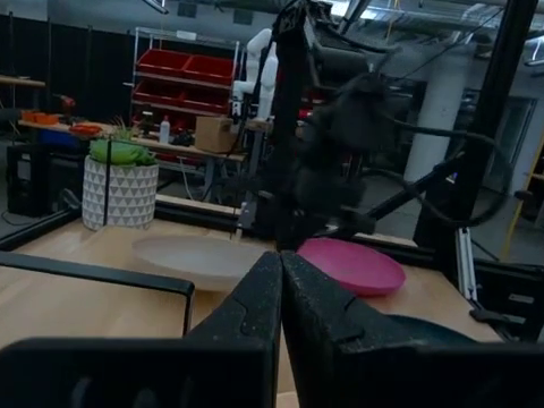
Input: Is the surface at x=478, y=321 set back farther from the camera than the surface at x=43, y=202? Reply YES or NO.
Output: NO
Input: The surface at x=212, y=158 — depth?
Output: roughly 3.13 metres
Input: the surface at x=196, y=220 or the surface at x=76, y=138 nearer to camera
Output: the surface at x=196, y=220
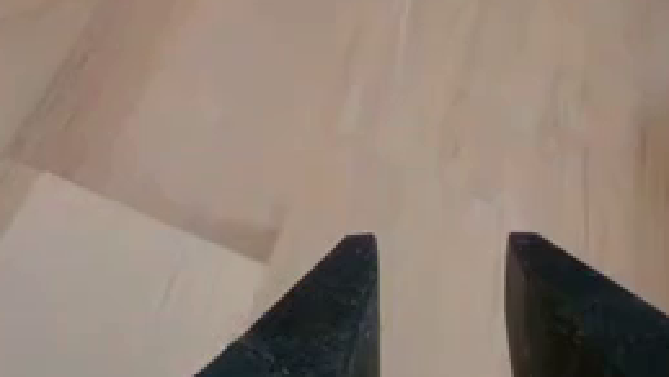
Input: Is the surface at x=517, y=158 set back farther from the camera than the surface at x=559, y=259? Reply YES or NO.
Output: YES
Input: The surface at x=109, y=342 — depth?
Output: roughly 0.13 metres
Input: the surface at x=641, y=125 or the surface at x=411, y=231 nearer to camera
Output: the surface at x=411, y=231
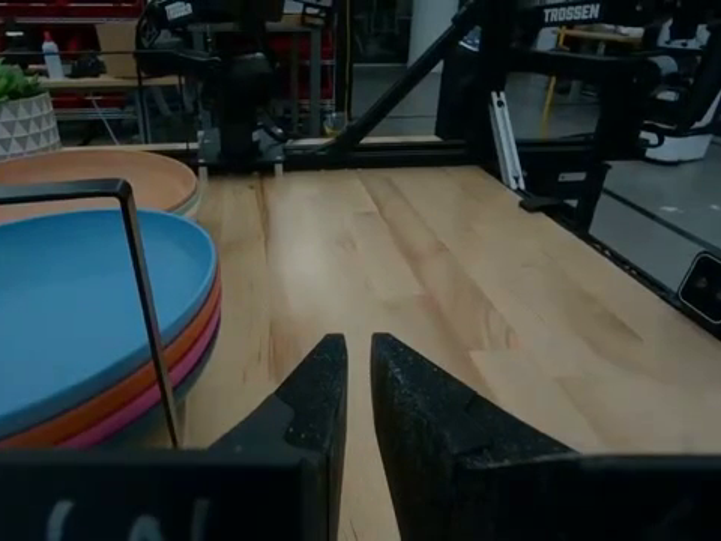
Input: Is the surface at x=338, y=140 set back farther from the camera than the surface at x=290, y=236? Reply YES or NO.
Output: YES
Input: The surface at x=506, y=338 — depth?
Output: roughly 0.39 metres
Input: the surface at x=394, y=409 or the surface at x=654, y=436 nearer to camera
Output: the surface at x=394, y=409
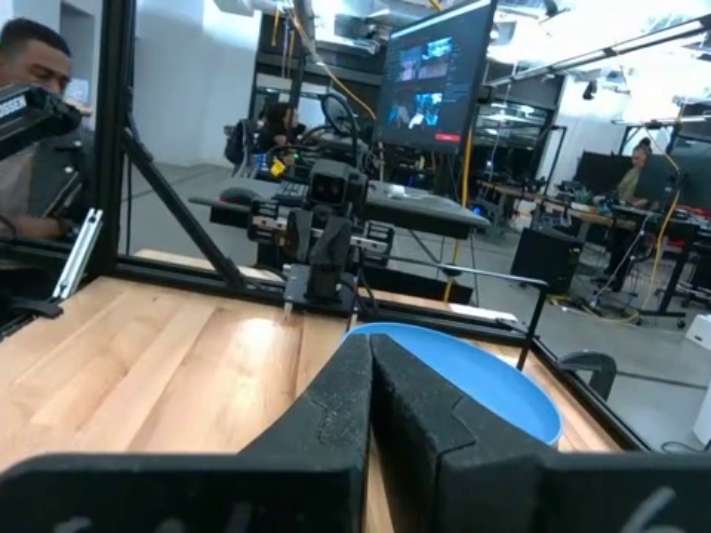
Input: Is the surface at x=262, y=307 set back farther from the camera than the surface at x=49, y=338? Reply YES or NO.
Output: YES
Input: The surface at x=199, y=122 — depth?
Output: roughly 4.80 metres
